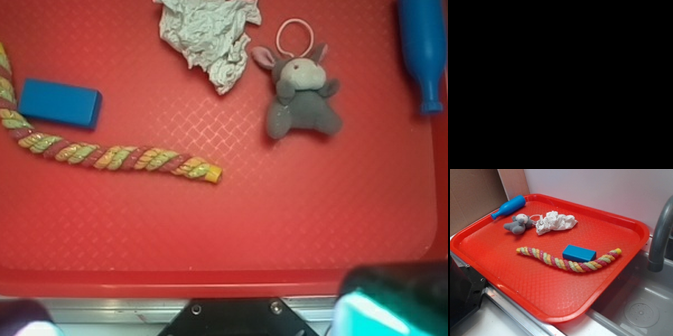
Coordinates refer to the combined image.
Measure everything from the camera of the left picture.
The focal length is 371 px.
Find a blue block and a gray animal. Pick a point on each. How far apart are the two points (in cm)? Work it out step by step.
Blue block: at (59, 103), depth ~ 28.1 cm
Gray animal: at (299, 94), depth ~ 26.7 cm
Offset across the image ~ 18.0 cm
Depth offset = 28.1 - 26.7 = 1.4 cm
Distance = sqrt(offset across the image**2 + depth offset**2) = sqrt(18.0**2 + 1.4**2) = 18.1 cm
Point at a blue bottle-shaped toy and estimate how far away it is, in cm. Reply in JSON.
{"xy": [422, 42], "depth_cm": 27.4}
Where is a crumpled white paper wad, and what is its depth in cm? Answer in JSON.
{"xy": [205, 30], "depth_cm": 27.2}
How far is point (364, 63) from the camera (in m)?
0.30
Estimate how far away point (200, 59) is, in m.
0.28
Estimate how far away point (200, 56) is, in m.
0.28
